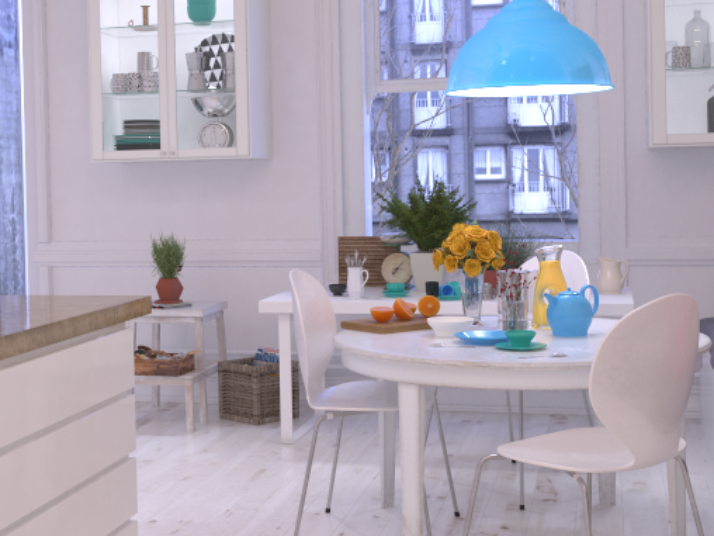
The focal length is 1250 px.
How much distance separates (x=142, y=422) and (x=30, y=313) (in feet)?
10.4

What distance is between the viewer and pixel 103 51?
235 inches

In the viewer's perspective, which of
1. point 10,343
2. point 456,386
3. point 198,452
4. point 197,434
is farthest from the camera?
point 197,434

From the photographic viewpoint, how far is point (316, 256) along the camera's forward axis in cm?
623

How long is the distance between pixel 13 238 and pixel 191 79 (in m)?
2.26

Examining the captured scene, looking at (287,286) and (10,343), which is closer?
(10,343)

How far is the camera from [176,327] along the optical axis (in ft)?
21.1

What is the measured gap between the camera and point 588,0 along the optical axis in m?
5.95

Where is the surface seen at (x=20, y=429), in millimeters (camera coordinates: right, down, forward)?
(-664, 320, 2430)

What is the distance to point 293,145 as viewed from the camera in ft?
20.4

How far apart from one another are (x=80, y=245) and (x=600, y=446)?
12.6ft

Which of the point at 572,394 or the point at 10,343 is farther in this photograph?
the point at 572,394

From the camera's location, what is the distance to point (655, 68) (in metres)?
5.50

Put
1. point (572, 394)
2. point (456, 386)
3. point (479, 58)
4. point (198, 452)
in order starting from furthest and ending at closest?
1. point (572, 394)
2. point (198, 452)
3. point (479, 58)
4. point (456, 386)

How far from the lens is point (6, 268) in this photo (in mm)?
7529

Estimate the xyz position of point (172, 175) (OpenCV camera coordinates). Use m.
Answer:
(-0.95, -0.48, 6.36)

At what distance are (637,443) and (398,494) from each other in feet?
5.37

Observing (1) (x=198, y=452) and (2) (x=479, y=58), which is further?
(1) (x=198, y=452)

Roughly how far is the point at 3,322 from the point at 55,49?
13.6 ft

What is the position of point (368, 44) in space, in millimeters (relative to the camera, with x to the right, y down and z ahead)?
(59, -1124, 6255)

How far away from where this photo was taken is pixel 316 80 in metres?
6.19

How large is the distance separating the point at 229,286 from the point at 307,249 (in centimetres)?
45

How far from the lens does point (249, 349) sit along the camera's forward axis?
6.35 m
